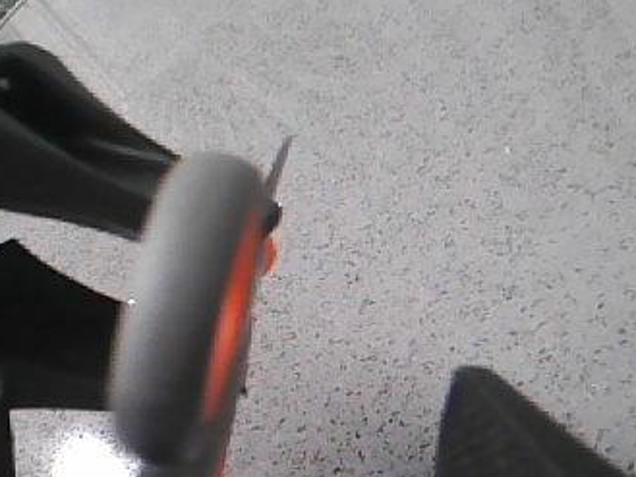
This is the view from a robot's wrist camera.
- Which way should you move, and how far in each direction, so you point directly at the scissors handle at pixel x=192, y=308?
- 0.2in left and 0.7in up.
